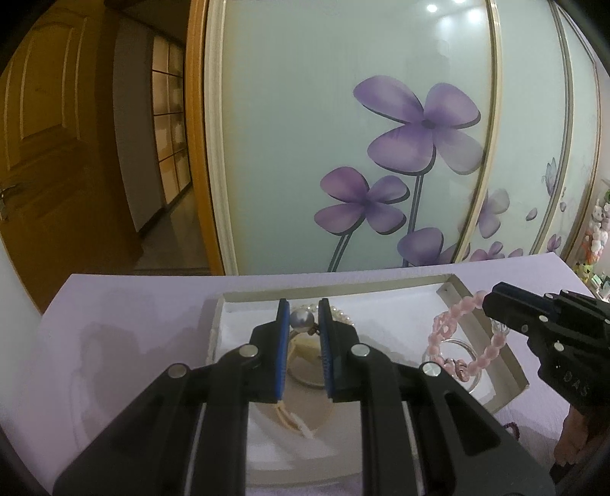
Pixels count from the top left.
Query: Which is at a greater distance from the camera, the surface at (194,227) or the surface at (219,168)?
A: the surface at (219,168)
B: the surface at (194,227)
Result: B
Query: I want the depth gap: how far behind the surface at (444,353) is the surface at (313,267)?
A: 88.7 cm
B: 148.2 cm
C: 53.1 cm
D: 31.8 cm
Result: C
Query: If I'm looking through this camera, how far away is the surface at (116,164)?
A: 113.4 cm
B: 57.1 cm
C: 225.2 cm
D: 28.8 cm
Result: A
